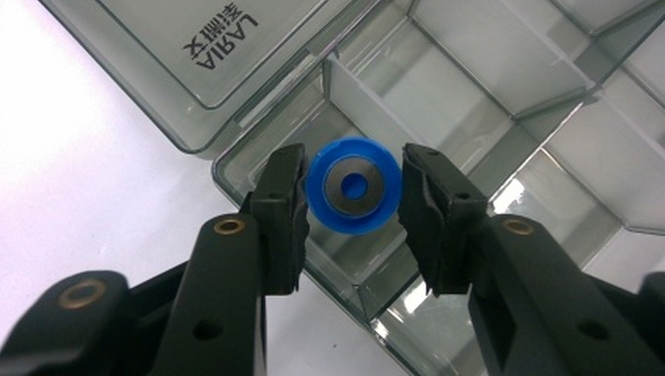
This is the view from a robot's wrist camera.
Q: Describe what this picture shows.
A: A black two-fingered gripper holds a round blue object with a grey ring over a clear plastic box divided into compartments.
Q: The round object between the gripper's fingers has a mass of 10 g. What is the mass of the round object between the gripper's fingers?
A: 10 g
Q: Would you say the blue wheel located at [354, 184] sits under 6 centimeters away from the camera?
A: Nope
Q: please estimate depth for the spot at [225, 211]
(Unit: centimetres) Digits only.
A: 14
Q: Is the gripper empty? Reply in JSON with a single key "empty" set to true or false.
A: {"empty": false}
